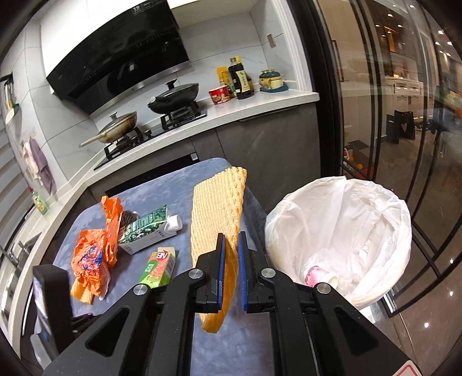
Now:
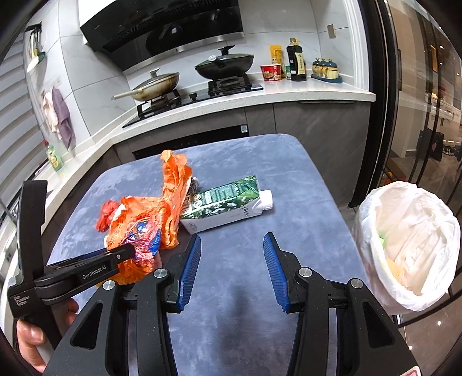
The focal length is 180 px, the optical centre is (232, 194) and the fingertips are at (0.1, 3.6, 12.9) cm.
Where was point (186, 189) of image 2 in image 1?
[119, 222]
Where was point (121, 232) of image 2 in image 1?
[80, 254]
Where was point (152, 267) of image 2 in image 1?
[99, 274]
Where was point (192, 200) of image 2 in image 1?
[125, 230]
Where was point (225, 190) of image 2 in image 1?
[144, 219]
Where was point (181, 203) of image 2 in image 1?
[116, 232]
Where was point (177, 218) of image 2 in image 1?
[115, 243]
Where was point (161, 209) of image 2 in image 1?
[102, 236]
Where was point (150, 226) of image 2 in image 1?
[96, 248]
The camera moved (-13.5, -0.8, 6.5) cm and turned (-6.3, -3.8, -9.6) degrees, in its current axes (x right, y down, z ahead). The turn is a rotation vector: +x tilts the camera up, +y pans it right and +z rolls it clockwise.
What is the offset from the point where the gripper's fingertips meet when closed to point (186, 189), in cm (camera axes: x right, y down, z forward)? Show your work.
Same point in image 1: (119, 222)
Lens distortion: too large to triangulate
Estimated depth ≈ 23.5 cm
Right of the camera = (x − centre x) × depth / focal length = (186 − 232) × 23.5 / 180 = -6.0 cm
Down from the camera = (y − centre y) × depth / focal length = (189 − 194) × 23.5 / 180 = -0.7 cm
Offset = (right, down, depth) − fingertips = (-6.0, -0.7, 23.5) − (0.1, 3.6, 12.9) = (-6.1, -4.3, 10.6) cm
Between the fingers? no
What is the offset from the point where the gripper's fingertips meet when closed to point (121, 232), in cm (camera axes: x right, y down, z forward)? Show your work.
Same point in image 1: (80, 254)
Lens distortion: too large to triangulate
Estimated depth ≈ 18.6 cm
Right of the camera ≈ -13.5 cm
Down from the camera ≈ 4.6 cm
Offset = (right, down, depth) − fingertips = (-13.5, 4.6, 18.6) − (0.1, 3.6, 12.9) = (-13.6, 1.0, 5.7) cm
Between the fingers? no
